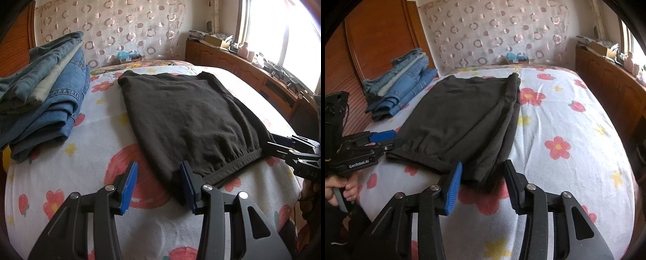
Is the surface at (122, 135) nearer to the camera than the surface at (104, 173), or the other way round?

The surface at (104, 173) is nearer the lens.

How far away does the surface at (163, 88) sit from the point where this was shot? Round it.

It's 22 cm away.

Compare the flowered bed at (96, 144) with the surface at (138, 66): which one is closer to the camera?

The flowered bed at (96, 144) is closer.

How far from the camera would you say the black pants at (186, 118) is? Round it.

Estimated at 17 cm.

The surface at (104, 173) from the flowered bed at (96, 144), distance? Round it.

4 cm or so.

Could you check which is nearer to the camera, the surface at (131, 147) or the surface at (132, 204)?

Looks like the surface at (132, 204).

